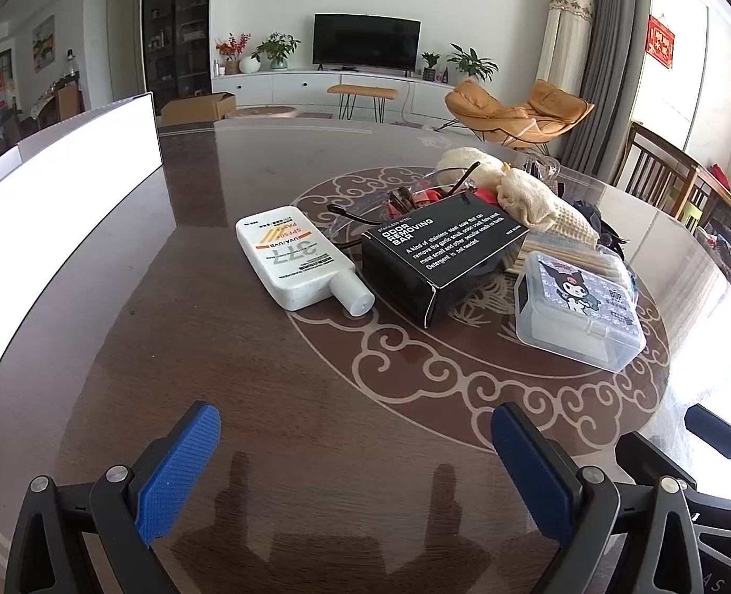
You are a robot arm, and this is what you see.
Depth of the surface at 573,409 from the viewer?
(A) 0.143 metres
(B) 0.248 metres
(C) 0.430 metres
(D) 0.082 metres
A
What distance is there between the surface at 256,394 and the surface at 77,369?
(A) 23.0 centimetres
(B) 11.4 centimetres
B
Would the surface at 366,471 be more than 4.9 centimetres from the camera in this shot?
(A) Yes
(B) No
A
